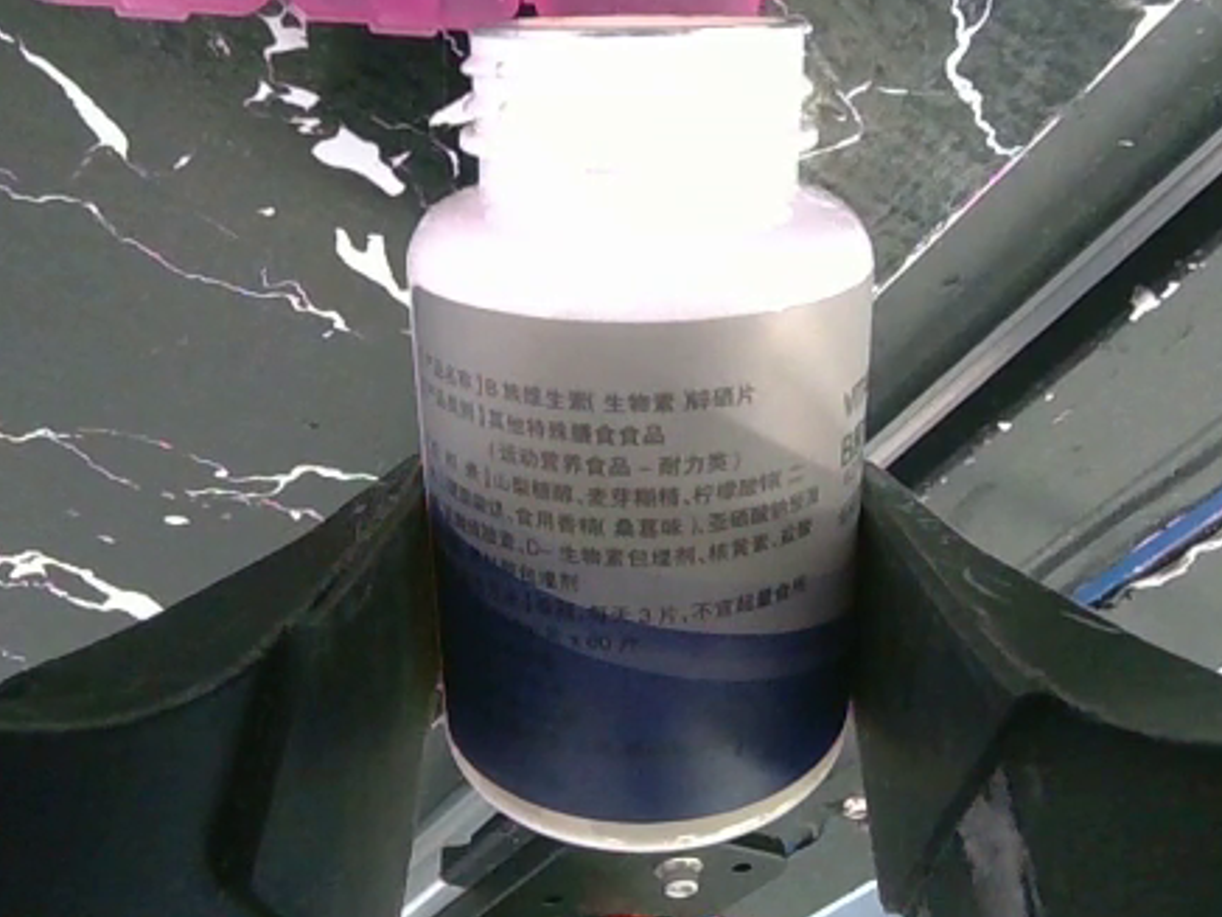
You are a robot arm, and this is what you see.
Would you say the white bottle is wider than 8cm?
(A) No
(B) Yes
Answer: A
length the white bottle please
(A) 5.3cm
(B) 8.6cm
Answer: B
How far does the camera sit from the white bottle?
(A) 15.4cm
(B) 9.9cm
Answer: B
